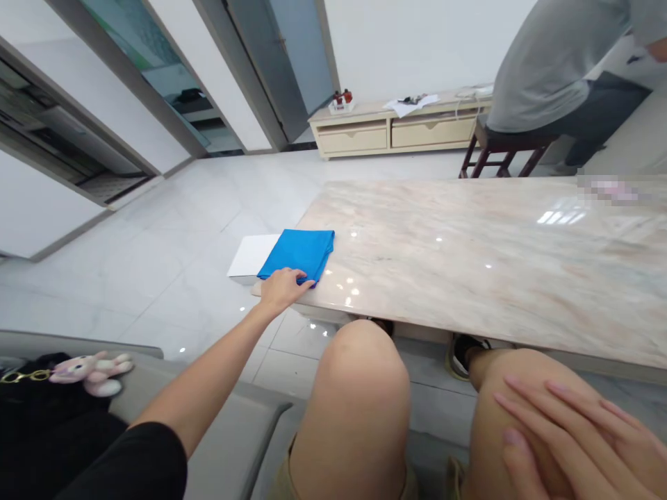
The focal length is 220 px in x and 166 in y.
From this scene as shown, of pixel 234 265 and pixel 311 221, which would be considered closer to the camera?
pixel 311 221

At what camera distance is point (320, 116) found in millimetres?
1705

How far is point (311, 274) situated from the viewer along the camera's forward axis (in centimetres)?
58.4

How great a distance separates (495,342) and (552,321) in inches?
10.89

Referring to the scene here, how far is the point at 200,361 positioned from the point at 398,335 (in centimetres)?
67.9

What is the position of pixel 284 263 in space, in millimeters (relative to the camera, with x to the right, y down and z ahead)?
(-142, 51, 624)

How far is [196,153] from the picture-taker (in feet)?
9.695

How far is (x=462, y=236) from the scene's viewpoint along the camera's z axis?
59.6cm

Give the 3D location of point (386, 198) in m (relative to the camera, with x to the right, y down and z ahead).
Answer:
(0.192, -0.250, 0.783)

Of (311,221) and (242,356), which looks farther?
(311,221)

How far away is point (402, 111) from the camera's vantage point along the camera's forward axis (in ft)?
5.059

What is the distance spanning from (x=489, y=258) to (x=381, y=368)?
0.468 metres

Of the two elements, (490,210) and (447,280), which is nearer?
(447,280)

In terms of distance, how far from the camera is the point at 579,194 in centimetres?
61.3

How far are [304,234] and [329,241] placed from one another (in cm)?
8.6

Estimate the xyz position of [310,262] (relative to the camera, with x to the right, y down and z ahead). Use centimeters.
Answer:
(-6.3, 4.8, 60.5)

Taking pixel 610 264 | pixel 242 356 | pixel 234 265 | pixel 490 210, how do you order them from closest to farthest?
1. pixel 242 356
2. pixel 610 264
3. pixel 490 210
4. pixel 234 265

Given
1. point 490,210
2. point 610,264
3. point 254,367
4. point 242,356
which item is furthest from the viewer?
point 254,367

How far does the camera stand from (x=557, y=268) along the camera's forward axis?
0.484 metres

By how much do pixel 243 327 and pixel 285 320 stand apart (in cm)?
65.6

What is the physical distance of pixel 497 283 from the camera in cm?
47.9

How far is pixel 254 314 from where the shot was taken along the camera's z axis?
412mm

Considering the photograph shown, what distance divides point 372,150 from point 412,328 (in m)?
1.890
